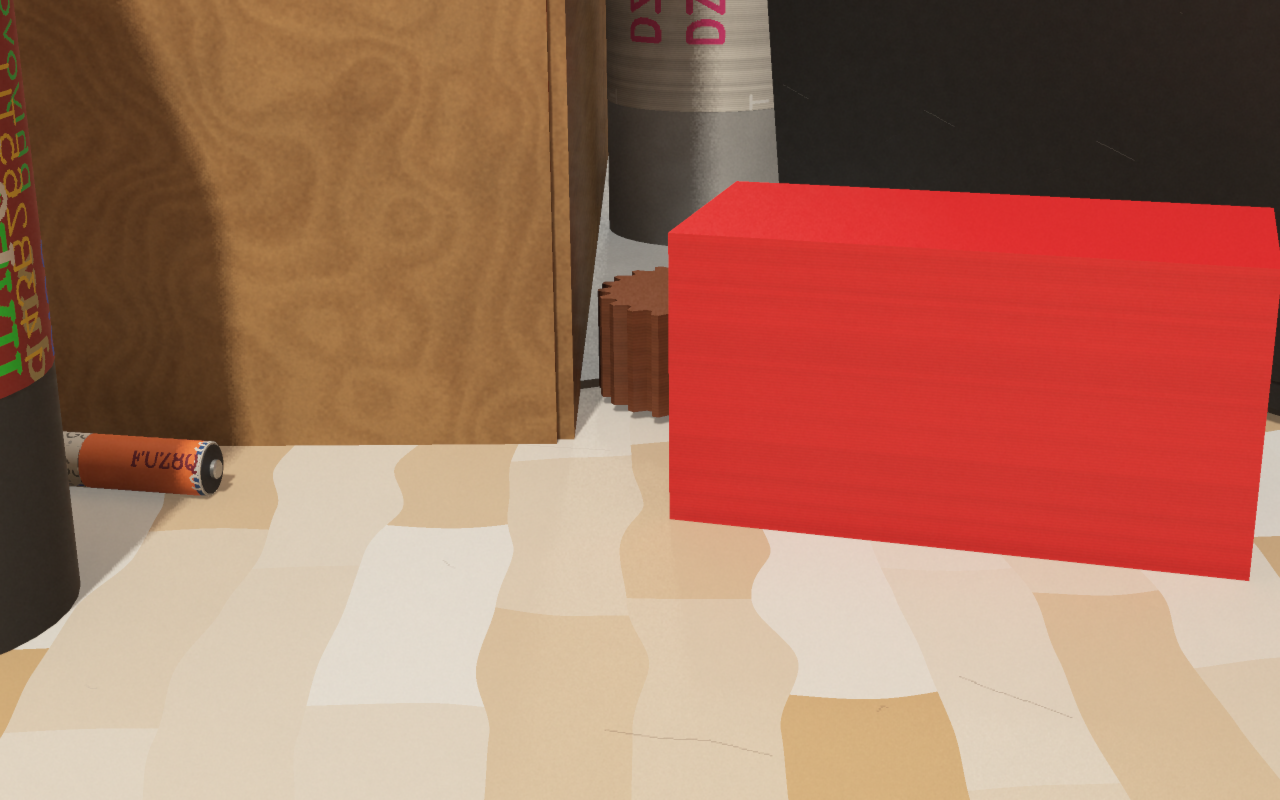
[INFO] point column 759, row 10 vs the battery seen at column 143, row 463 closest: battery seen at column 143, row 463
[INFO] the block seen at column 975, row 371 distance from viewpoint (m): 0.299
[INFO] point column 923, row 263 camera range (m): 0.296
